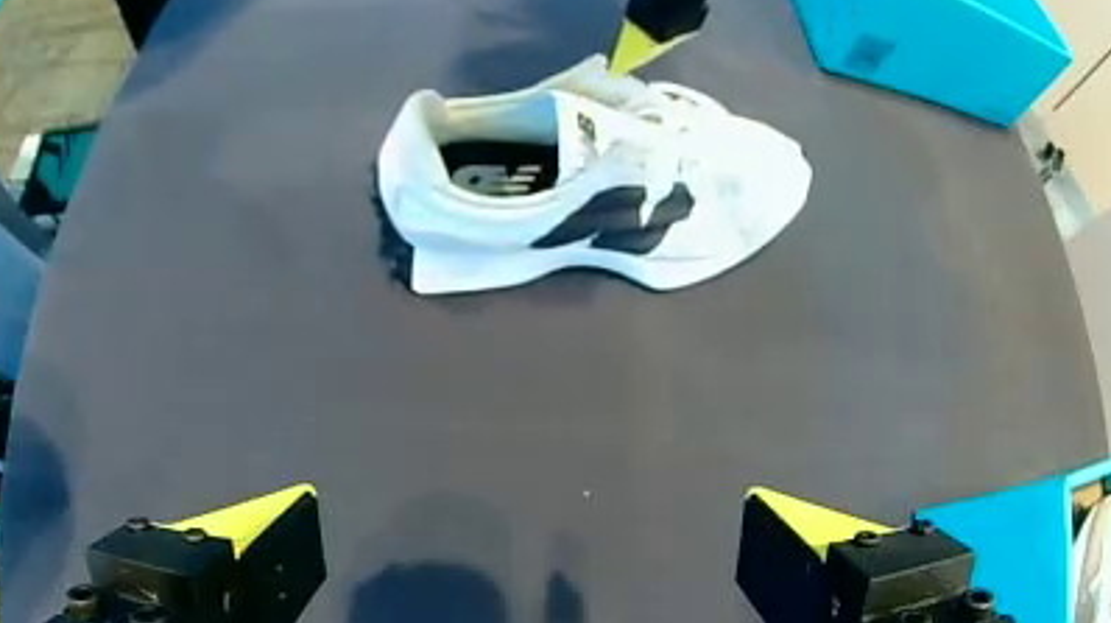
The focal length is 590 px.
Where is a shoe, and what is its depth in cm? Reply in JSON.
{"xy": [590, 191], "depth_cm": 30.0}
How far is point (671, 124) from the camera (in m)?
0.314
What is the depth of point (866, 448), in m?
0.351
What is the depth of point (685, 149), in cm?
31.4
